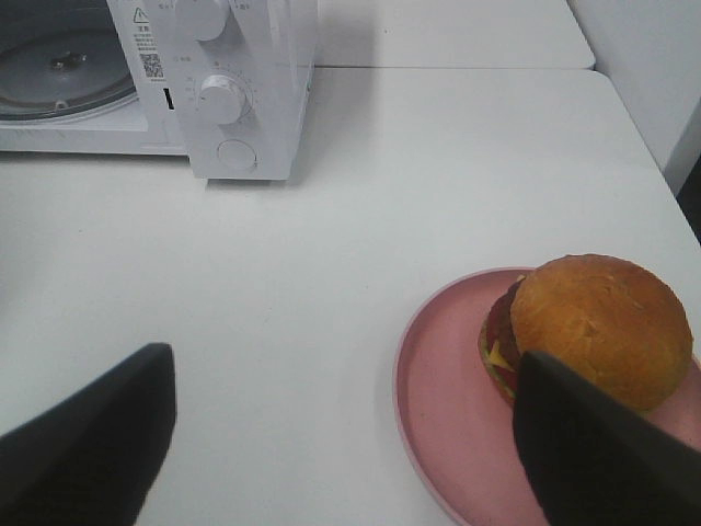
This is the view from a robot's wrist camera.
**Question:** If the gripper moves 40 cm in the direction it points, is it still short of the pink plate at pixel [438, 407], or not? Return a boolean.
**Answer:** false

**Question:** whats the distance gripper tips -> the burger at pixel [597, 330]
**Answer:** 21.9 cm

**Question:** How far up or down in the gripper frame must the TCP shift to be aligned with the pink plate at pixel [438, 407]?
**Answer:** down 15.6 cm

**Question:** Which way should I jog the tool to line it up with the pink plate at pixel [438, 407], left or right?
**Answer:** right

